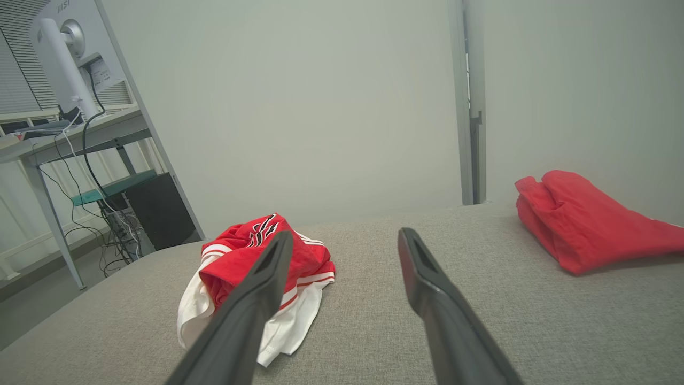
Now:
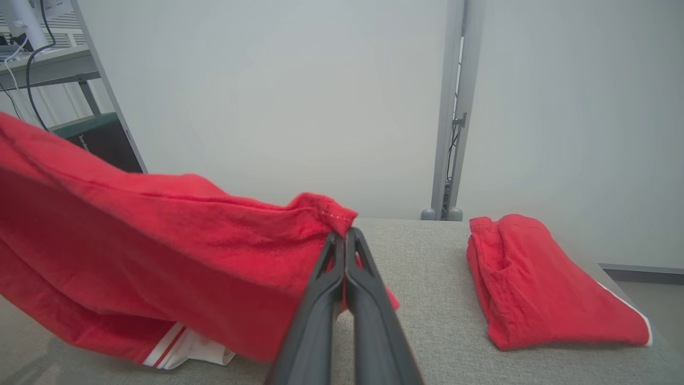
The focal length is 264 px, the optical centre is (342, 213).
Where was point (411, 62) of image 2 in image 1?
[424, 76]
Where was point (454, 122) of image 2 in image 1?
[471, 121]
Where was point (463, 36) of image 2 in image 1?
[466, 52]
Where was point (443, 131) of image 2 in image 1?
[463, 133]
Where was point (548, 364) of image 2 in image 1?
[622, 280]
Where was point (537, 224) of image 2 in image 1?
[577, 176]
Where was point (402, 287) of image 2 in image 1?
[467, 248]
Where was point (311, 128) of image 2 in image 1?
[341, 147]
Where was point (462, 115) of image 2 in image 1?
[478, 113]
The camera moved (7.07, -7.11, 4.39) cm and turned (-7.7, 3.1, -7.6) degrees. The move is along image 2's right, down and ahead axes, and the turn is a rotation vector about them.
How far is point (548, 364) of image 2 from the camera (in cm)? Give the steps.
In image 1: (622, 280)
Lens distortion: too large to triangulate
Depth by eye: about 23.3 cm
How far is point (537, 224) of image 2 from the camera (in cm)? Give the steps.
In image 1: (577, 176)
Lens distortion: small
Corrected for the turn = (577, 176) rotated by (7.7, -3.1, 7.6) degrees = (562, 172)
Disparity in y = 172 - 224 = -52 px
Pixels from centre = 172 - 213 = -41 px
Depth = (focal length * move down - pixels from centre * move ahead) / disparity = (264 * (-7.11) - (-41) * 4.39) / (-52) = (-1877.04 - (-179.99)) / (-52) = -1697.05 / (-52) = 32.6 cm
